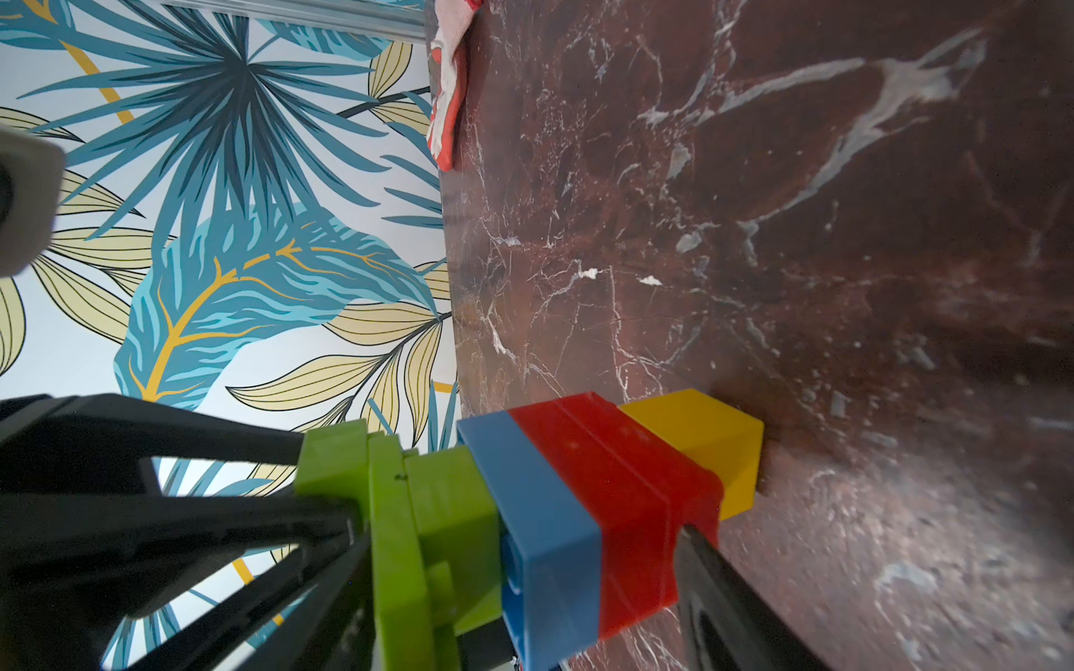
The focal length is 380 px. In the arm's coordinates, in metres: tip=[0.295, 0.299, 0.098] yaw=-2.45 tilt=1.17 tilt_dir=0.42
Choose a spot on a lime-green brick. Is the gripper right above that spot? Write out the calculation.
Lime-green brick: pixel (456, 518)
Going straight down, the gripper lands at: (777, 463)
Error right in the image ≈ -0.004 m
Error up in the image ≈ 0.009 m (measured in the arm's xy plane; from this camera angle, the point appears below the landing spot)
Image right, in the arm's axes = (cos(yaw), sin(yaw)) = (cos(-2.45), sin(-2.45)) = (-0.770, -0.638)
Image up, in the arm's axes = (-sin(yaw), cos(yaw)) = (0.638, -0.770)
Move = error right * image right + error up * image up = -0.004 * (-0.770, -0.638) + 0.009 * (0.638, -0.770) = (0.009, -0.004) m
Goal = tip + move = (0.295, 0.299) + (0.009, -0.004) = (0.304, 0.295) m
Length of the move = sqrt(0.009^2 + (-0.004)^2) = 0.010 m
Lined up (within 0.02 m)? 0.010 < 0.02, so yes
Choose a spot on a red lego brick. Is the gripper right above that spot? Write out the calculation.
Red lego brick: pixel (624, 504)
Going straight down, the gripper lands at: (777, 463)
Error right in the image ≈ 0.008 m (measured in the arm's xy plane; from this camera angle, the point appears left of the landing spot)
Error up in the image ≈ 0.010 m (measured in the arm's xy plane; from this camera angle, the point appears below the landing spot)
Image right, in the arm's axes = (cos(yaw), sin(yaw)) = (cos(-2.45), sin(-2.45)) = (-0.770, -0.638)
Image up, in the arm's axes = (-sin(yaw), cos(yaw)) = (0.638, -0.770)
Move = error right * image right + error up * image up = 0.008 * (-0.770, -0.638) + 0.010 * (0.638, -0.770) = (0.000, -0.013) m
Goal = tip + move = (0.295, 0.299) + (0.000, -0.013) = (0.295, 0.286) m
Length of the move = sqrt(0.000^2 + (-0.013)^2) = 0.013 m
Lined up (within 0.02 m)? 0.013 < 0.02, so yes
